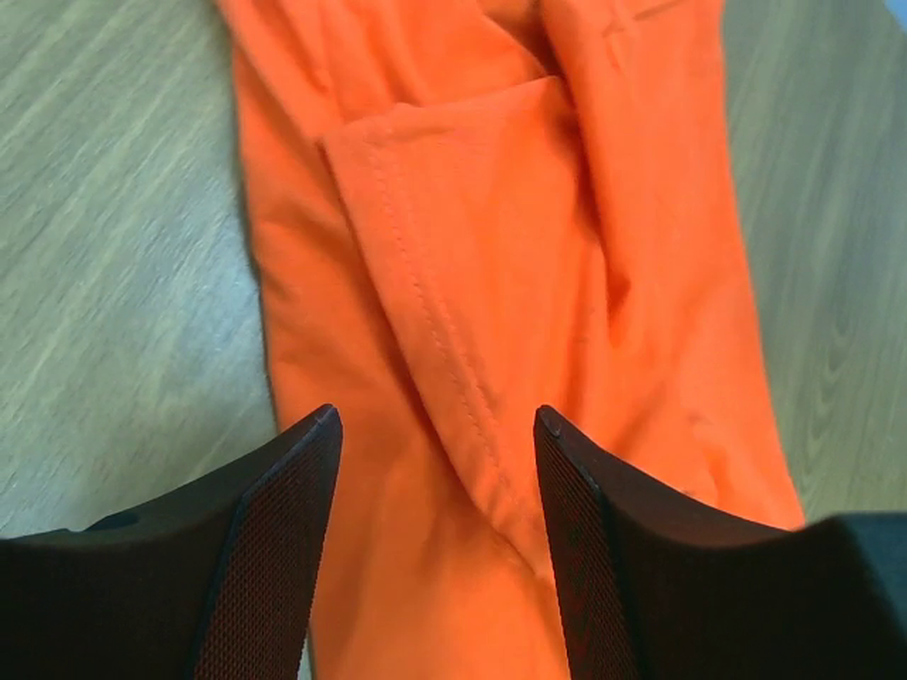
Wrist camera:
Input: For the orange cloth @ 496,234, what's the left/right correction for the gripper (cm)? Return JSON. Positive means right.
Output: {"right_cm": 2.1}
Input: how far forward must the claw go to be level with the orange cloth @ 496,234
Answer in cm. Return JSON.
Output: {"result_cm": 8.0}
